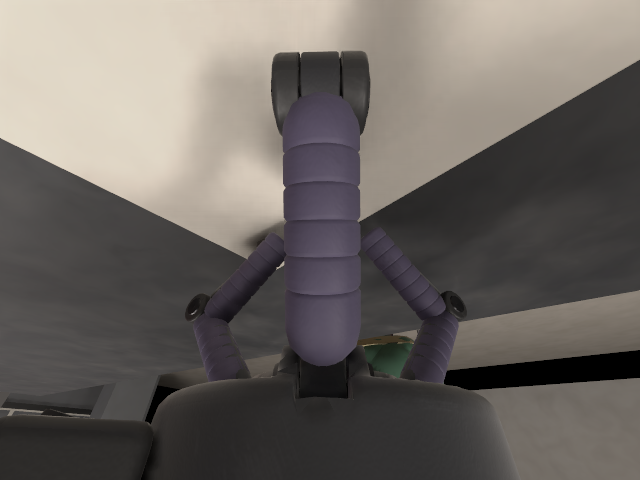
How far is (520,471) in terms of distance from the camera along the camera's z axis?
4.52 metres

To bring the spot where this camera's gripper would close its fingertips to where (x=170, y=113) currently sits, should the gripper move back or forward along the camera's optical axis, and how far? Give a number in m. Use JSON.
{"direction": "back", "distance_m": 0.044}

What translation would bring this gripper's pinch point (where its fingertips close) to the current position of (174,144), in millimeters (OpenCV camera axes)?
(-55, -10, -35)

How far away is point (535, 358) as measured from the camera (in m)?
3.52

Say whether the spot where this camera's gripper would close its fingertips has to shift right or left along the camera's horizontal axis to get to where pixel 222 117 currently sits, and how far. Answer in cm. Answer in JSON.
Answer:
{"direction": "left", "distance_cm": 3.5}

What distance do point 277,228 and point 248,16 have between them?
0.270 feet

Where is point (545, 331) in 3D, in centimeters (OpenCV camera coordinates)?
(235.9, 95.7, 272.0)

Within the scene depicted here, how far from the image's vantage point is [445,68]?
75 mm

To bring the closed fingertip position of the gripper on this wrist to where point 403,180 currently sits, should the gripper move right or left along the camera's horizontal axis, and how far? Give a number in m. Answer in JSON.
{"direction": "right", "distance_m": 0.032}

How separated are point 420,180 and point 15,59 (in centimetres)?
13.5

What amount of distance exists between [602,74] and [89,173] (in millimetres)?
180

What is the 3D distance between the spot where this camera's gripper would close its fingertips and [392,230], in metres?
0.04

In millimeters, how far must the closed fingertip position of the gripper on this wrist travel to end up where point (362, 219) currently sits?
24

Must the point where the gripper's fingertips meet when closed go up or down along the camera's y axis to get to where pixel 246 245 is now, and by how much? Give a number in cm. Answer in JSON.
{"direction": "down", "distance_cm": 2.8}

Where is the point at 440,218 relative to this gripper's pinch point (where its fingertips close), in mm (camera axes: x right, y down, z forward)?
(61, 14, 5)

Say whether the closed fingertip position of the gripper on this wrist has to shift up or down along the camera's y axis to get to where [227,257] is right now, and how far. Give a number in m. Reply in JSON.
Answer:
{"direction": "down", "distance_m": 0.036}

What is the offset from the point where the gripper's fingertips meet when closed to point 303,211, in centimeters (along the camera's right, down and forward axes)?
(-0.5, 2.1, -8.9)

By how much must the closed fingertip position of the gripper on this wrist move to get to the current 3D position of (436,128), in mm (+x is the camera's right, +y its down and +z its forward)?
(38, -13, -41)

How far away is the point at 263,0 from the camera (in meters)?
0.06

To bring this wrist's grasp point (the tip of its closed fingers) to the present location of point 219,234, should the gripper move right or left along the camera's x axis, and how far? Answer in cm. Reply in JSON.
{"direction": "left", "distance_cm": 5.4}
